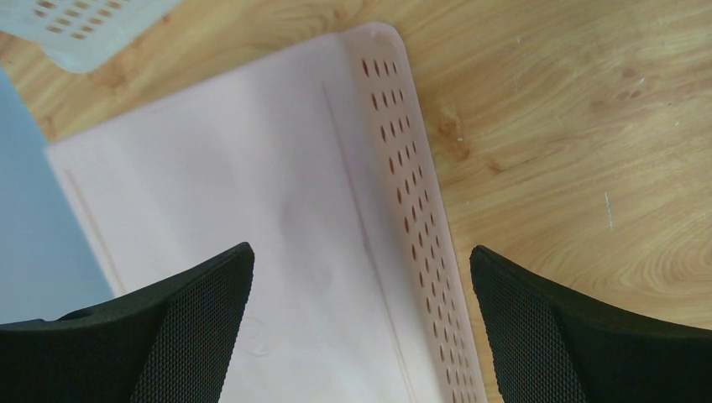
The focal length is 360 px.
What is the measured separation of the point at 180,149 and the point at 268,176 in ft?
0.153

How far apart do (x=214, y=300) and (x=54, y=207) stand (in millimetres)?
358

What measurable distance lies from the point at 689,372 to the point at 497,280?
2.71 inches

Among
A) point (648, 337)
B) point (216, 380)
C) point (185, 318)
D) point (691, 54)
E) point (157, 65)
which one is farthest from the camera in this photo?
point (157, 65)

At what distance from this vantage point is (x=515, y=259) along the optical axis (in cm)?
22.7

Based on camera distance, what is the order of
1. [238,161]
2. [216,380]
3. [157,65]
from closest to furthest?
[216,380]
[238,161]
[157,65]

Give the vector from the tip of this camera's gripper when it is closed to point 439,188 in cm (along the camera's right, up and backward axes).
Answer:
(4.9, 2.9, -7.7)

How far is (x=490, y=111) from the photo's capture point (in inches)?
8.05

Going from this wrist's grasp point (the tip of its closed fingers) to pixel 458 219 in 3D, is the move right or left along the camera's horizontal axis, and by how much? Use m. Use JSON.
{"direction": "right", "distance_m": 0.062}

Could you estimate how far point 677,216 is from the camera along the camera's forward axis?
0.193 metres

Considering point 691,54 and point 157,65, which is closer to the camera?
point 691,54

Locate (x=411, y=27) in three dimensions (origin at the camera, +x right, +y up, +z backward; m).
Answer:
(0.028, 0.100, -0.203)

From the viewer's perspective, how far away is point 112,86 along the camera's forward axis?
0.914 ft

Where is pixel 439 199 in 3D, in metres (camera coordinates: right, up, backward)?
(0.048, 0.004, -0.225)

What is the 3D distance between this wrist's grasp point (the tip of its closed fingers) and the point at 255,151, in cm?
5.8

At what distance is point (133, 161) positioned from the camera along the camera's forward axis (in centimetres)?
17.2

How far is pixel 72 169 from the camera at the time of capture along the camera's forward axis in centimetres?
18.6

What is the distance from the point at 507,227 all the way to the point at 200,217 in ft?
0.570

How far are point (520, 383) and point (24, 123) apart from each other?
1.504ft

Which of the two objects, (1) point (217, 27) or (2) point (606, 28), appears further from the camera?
(1) point (217, 27)

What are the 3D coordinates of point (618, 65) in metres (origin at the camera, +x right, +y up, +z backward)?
(0.129, 0.070, -0.180)

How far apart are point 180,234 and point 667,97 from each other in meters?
0.249

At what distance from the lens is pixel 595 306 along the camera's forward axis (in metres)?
0.084

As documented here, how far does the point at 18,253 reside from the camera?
324 millimetres

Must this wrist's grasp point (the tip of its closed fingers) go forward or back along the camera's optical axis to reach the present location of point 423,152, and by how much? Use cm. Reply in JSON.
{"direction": "forward", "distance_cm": 6.1}

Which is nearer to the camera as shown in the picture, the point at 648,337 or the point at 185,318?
the point at 648,337

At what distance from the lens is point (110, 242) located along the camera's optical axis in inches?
7.75
